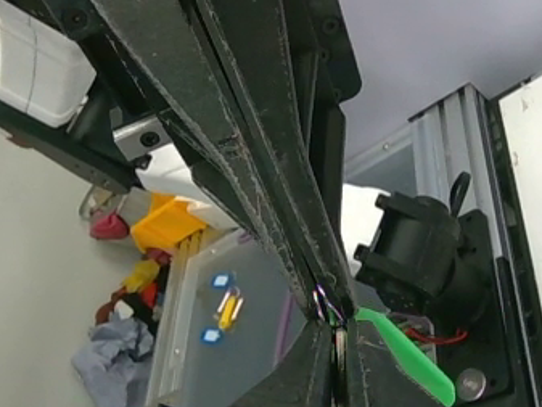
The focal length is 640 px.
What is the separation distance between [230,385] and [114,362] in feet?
5.808

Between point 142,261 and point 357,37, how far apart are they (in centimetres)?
218.4

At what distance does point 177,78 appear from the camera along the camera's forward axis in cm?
14.9

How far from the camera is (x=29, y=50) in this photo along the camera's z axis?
1.371 ft

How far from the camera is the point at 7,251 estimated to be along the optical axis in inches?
99.73

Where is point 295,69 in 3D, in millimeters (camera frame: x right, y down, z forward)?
(7, -37, 182)

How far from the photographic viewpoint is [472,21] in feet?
2.217

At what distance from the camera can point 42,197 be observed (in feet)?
9.021

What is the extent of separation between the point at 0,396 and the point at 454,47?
6.893 feet

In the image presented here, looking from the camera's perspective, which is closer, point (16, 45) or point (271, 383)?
point (271, 383)

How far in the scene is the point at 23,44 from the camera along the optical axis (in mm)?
413

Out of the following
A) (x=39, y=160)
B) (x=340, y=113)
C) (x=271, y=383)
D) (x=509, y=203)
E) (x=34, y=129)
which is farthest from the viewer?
(x=39, y=160)

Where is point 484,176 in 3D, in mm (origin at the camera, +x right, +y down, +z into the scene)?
(224, -29, 645)

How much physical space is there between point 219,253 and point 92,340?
5.571ft

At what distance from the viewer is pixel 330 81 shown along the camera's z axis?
0.200m

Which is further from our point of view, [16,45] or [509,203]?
[509,203]

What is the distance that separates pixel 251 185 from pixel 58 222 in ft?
8.979

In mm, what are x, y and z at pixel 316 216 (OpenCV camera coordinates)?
(11, 3, 146)

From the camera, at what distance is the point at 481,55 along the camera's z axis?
0.706 metres

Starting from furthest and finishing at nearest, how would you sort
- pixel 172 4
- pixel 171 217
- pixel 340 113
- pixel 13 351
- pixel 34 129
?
pixel 13 351, pixel 171 217, pixel 34 129, pixel 340 113, pixel 172 4

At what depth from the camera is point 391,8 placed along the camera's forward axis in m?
0.676

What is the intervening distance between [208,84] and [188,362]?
791mm

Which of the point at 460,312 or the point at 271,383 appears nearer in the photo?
the point at 271,383
